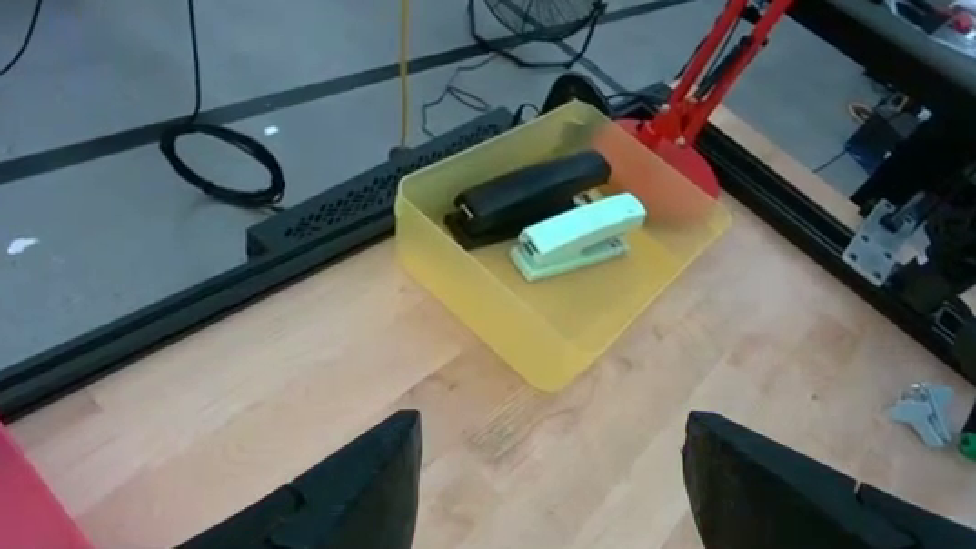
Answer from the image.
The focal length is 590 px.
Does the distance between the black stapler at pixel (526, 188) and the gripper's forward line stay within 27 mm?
Yes
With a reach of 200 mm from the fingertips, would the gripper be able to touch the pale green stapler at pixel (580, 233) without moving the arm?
No
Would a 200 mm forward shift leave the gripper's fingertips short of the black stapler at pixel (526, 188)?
Yes
